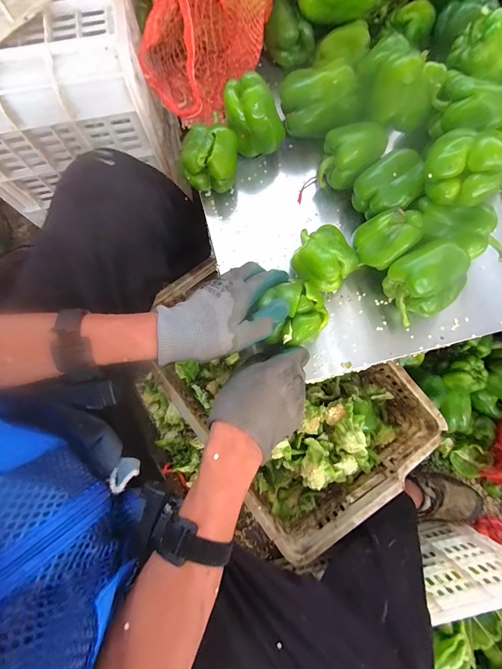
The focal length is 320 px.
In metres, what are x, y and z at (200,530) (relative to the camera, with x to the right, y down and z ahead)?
(-0.048, 0.185, 0.304)

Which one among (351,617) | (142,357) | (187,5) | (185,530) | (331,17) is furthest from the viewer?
(331,17)

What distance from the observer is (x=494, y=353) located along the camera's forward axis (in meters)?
0.735

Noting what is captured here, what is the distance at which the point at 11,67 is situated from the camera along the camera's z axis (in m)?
0.401

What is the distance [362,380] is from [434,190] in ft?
1.315

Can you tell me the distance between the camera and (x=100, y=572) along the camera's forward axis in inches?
10.73

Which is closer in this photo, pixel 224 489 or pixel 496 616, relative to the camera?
pixel 224 489

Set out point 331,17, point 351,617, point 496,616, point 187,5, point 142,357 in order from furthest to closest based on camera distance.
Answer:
1. point 496,616
2. point 331,17
3. point 187,5
4. point 351,617
5. point 142,357

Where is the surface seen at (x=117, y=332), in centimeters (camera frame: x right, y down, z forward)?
(-14.0, -0.2, 33.8)

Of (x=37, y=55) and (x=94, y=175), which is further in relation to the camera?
(x=37, y=55)

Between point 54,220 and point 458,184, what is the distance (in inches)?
19.10

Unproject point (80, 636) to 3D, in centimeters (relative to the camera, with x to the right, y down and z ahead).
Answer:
(-12.4, 21.9, 23.4)

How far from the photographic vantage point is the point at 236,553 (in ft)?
1.488

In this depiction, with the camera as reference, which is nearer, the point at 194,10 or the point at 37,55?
the point at 37,55

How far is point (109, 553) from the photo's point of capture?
0.949ft

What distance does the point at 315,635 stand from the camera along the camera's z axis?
352 mm

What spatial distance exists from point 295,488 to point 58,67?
73.1 centimetres

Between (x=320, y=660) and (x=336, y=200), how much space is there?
577mm

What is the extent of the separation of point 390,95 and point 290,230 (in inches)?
8.34

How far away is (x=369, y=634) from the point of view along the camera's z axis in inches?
14.54

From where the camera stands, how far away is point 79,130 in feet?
1.517

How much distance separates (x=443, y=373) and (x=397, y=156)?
481 millimetres

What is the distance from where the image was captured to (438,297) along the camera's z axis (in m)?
0.403
